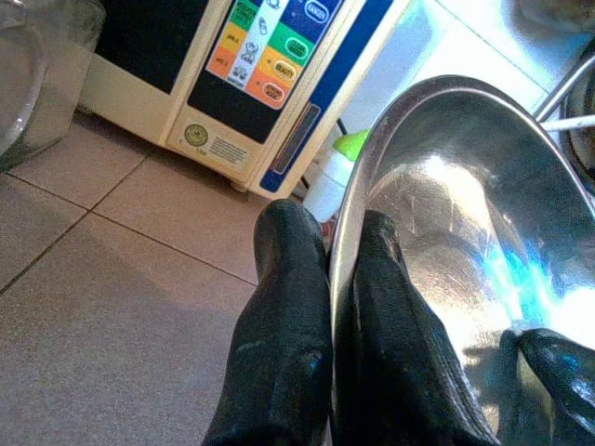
* **measured depth of the bowl at <456, 242> (cm):** 16.4
* **the spot at pixel <432, 313> → the spot at pixel <141, 55> length (cm):** 29.9
* **farther item, the spot at pixel <44, 416> vs the spot at pixel <230, 240>:** spot at pixel <230, 240>
* **the spot at pixel <141, 55> depth value (cm):** 28.4
